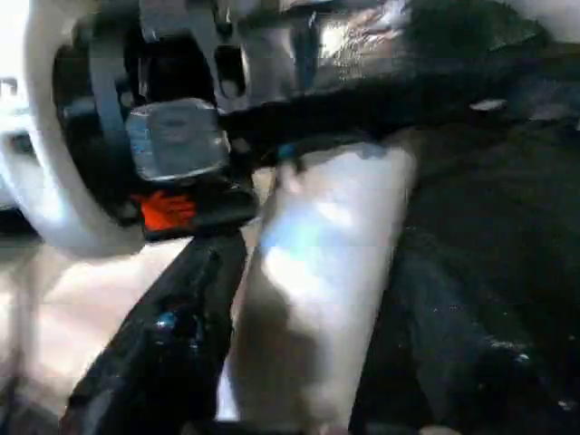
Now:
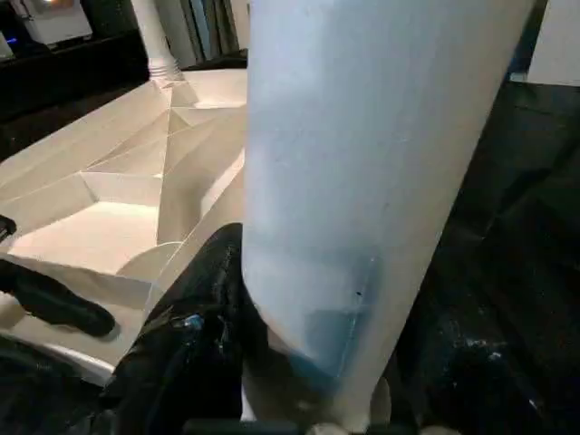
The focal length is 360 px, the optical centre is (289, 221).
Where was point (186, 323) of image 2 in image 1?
on the gripper
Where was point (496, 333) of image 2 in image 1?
on the gripper
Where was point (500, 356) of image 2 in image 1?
on the gripper
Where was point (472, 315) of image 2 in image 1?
on the gripper
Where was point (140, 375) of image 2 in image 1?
on the gripper
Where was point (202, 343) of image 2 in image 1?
on the gripper
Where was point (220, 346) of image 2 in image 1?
on the gripper
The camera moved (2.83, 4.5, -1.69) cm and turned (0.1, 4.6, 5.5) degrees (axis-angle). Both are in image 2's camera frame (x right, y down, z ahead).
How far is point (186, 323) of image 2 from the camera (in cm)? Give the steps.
Same point in image 1: it moves with the camera, so can't triangulate
Depth ~ 6.5 cm
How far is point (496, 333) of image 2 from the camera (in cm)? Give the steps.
Same point in image 1: it moves with the camera, so can't triangulate
Depth ~ 6.5 cm
